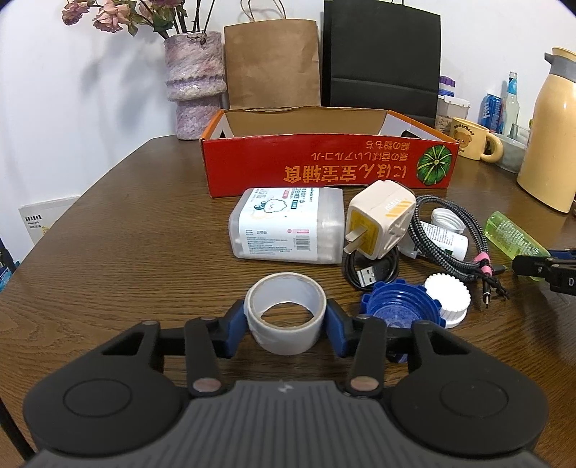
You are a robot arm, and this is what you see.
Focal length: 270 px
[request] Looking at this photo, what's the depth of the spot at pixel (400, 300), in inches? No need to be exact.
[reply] Looks like 6in.
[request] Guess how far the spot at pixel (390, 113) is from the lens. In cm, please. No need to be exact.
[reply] Around 47cm.
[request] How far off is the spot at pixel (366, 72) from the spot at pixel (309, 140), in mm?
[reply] Roughly 336mm.
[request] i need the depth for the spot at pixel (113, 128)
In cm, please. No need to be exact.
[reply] The depth is 60cm.
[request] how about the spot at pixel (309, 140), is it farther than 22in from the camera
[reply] nope
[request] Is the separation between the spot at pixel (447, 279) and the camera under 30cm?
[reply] yep
